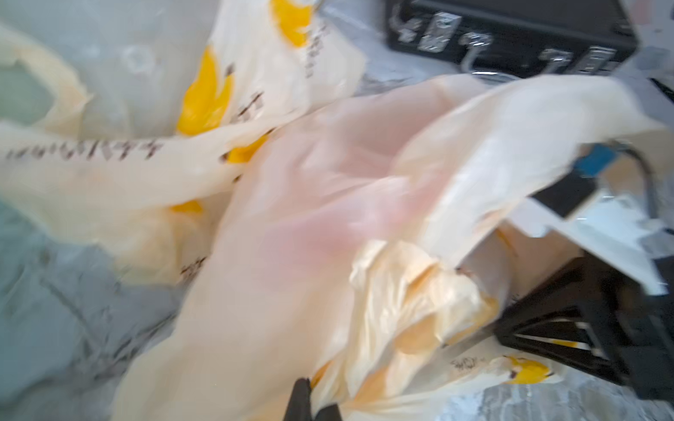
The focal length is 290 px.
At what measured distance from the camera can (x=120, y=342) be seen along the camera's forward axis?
0.646 ft

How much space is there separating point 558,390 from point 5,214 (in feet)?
1.594

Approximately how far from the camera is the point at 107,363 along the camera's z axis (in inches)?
7.47

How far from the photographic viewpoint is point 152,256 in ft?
0.652

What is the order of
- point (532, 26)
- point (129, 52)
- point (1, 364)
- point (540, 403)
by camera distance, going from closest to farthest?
point (1, 364) < point (540, 403) < point (129, 52) < point (532, 26)

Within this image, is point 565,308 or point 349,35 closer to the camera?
point 565,308

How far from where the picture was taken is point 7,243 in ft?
0.666

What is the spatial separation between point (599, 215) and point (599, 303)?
0.056 meters

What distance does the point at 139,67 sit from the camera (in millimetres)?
291

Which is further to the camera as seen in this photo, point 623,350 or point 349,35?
point 349,35

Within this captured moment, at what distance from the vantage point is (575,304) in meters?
0.198

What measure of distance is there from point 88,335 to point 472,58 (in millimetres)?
461

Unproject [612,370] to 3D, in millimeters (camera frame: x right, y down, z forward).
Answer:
(180, 99, 199)

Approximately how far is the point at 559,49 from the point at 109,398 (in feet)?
1.800

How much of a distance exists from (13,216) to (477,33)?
0.478m

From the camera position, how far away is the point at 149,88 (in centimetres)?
28.4

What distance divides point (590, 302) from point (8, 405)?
38.3 centimetres

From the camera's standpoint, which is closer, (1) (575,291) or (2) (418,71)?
(1) (575,291)

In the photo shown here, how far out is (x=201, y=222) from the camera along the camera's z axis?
8.42 inches

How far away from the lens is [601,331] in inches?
7.37

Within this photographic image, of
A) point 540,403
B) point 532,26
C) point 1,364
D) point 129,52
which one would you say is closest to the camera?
point 1,364

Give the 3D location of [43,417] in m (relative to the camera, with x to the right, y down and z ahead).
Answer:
(-0.197, 0.130, 0.170)

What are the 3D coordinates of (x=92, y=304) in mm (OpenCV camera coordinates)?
(-187, 67, 202)
